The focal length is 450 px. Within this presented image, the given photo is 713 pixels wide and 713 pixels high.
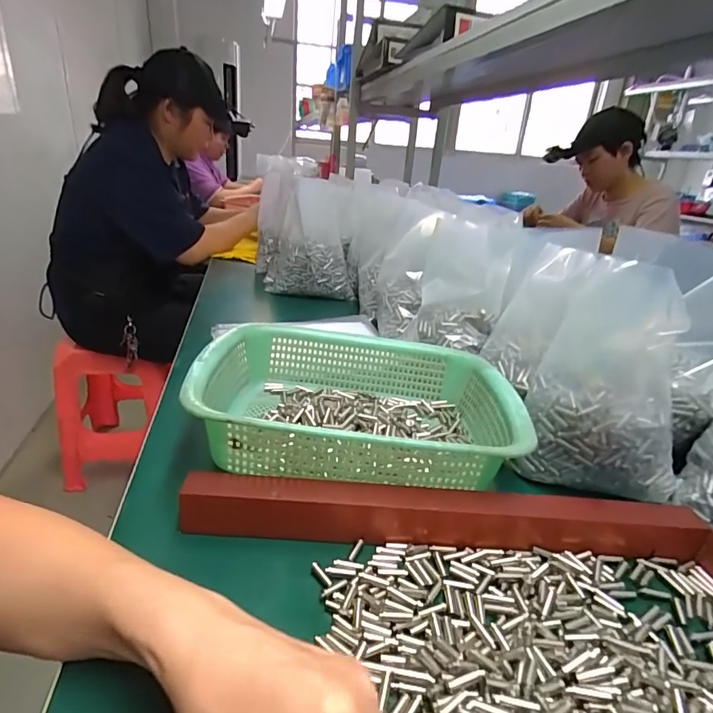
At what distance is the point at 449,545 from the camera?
347 millimetres

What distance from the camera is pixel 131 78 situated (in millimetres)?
1040

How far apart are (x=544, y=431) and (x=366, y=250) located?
64.7 centimetres

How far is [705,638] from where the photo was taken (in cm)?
29.5

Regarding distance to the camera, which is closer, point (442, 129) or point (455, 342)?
point (455, 342)

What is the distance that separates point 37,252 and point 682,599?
4.504 feet

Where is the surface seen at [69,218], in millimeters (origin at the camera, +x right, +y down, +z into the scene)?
(-696, -335, 1096)

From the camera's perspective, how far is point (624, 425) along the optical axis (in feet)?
1.25

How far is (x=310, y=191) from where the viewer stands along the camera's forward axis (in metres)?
0.92

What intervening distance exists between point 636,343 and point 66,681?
1.559 ft

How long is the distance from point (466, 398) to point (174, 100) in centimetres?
99.0

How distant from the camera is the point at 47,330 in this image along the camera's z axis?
4.043ft

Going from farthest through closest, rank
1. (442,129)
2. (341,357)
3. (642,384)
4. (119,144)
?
(442,129), (119,144), (341,357), (642,384)

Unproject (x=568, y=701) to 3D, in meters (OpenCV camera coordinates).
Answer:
(0.112, 0.182, 0.238)

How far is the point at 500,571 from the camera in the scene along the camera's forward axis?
0.32 metres

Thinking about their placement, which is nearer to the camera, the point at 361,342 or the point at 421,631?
the point at 421,631

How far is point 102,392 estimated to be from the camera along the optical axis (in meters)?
1.62

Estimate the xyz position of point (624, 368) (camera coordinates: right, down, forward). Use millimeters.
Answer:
(247, 11, 417)

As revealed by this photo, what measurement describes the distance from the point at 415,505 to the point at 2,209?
1277 mm

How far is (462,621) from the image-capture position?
0.29 m

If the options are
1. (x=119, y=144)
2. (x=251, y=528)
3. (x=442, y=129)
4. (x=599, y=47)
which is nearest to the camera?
(x=251, y=528)

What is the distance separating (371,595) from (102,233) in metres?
1.13

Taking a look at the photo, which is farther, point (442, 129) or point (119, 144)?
point (442, 129)
